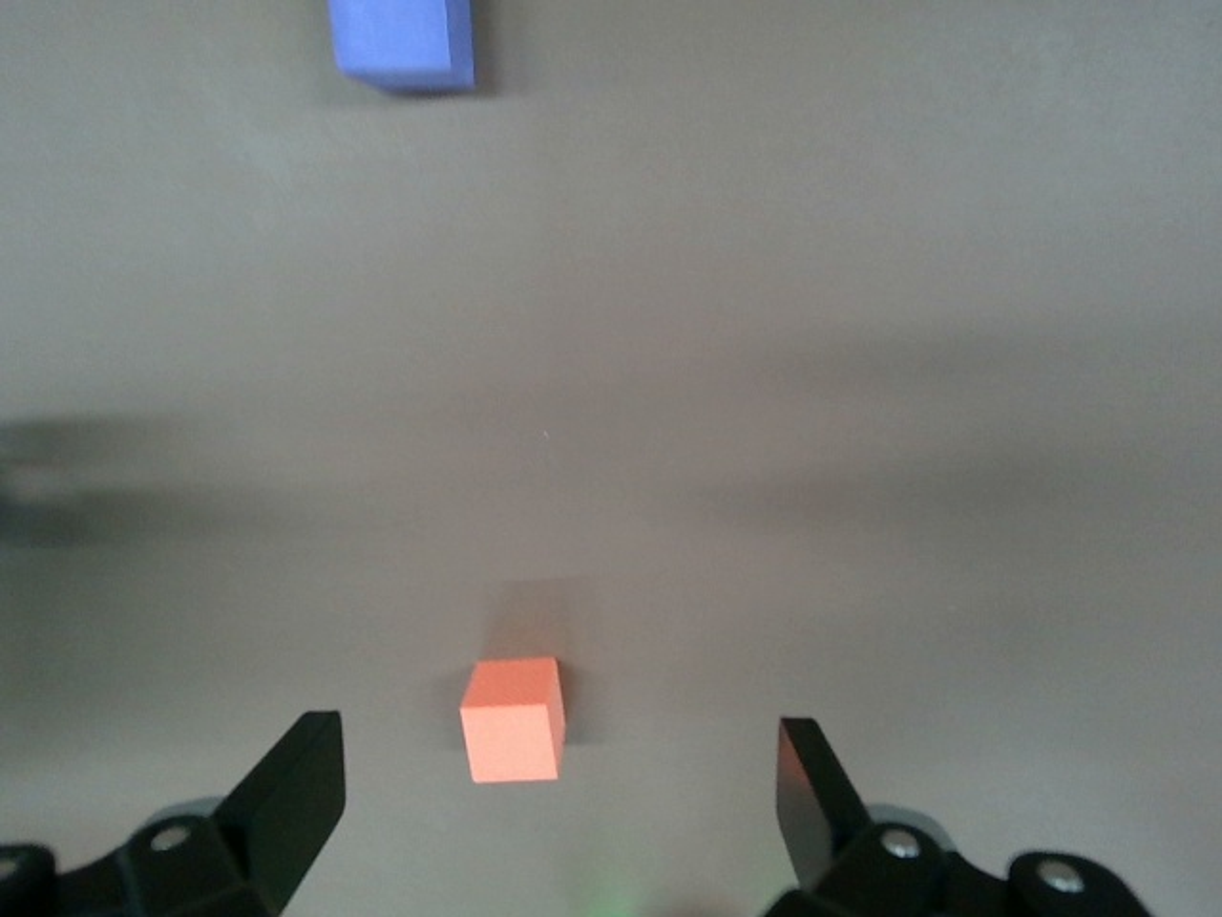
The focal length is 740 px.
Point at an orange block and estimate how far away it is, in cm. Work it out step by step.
Pixel: (510, 705)
Edges: (509, 659), (515, 779)
Apparent size = sqrt((515 - 509)^2 + (779 - 659)^2) = 120 px
Physical size: about 8.4 cm
Distance from the camera = focal length * physical size / apparent size = 740 * 8.4 / 120 = 51.8 cm
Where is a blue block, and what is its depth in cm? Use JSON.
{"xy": [401, 46], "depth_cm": 37.2}
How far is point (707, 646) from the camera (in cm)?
55.4
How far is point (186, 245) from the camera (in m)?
0.464
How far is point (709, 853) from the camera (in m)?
0.620
